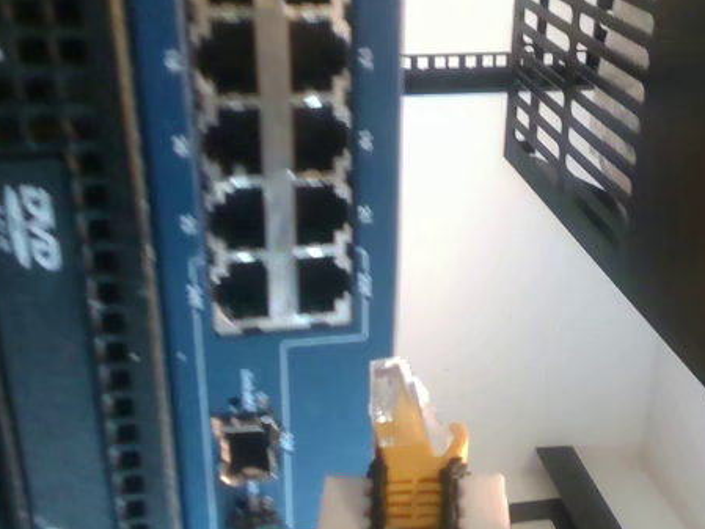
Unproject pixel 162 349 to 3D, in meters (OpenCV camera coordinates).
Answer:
(-0.035, 0.016, 0.179)

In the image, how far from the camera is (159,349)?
0.174m

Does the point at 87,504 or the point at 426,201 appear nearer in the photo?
the point at 87,504

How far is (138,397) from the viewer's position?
0.174 meters

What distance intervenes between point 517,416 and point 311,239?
4.842 meters

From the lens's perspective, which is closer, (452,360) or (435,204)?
(435,204)

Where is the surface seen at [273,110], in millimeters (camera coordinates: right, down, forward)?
(-13, -26, 165)

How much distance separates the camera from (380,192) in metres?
0.176

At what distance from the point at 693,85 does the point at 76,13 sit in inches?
11.53

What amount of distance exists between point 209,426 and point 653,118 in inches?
11.46

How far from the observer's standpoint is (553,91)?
1.829 ft

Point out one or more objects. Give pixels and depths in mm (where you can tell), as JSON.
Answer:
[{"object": "cable", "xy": [409, 466]}, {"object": "switch", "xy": [278, 123], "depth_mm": 166}]

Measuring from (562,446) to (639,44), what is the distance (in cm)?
508.3

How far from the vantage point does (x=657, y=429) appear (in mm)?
5042

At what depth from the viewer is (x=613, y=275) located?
473mm

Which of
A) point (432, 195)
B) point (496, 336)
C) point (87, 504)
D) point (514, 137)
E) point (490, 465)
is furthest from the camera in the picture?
point (490, 465)

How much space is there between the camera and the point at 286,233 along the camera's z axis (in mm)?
176

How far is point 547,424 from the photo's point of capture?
197.09 inches
